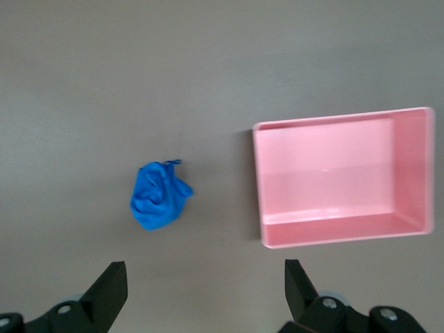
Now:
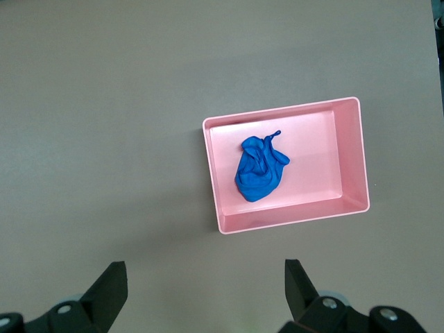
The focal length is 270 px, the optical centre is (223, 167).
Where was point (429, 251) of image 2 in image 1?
out of view
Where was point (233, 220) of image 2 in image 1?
[277, 231]
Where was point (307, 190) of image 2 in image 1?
[356, 203]
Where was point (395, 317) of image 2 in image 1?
on the gripper
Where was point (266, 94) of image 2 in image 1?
[321, 97]
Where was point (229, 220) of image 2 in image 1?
[273, 230]
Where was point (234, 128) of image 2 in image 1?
[285, 134]
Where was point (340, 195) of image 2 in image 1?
[391, 211]
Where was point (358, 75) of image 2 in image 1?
[425, 81]
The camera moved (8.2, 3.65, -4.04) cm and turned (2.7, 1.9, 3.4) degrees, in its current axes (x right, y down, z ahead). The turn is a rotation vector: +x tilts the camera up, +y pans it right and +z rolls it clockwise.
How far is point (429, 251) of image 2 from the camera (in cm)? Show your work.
Same point in image 1: out of view, so can't triangulate
Estimated depth ≈ 67.4 cm
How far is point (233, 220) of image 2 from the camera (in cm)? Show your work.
Same point in image 1: (277, 231)
Lens distortion: small
Corrected for the turn = (277, 231) rotated by (-2.7, -1.9, -3.4) degrees = (272, 241)
Disparity in x = 272 - 233 = 39 px
Pixels from centre = 272 - 223 = 49 px
Depth = (focal length · move right - pixels from centre · move ahead) / disparity = (270 · 8.2 - 49 · (-4.04)) / 39 = (2214 - (-197.96)) / 39 = 2411.96 / 39 = 61.8 cm
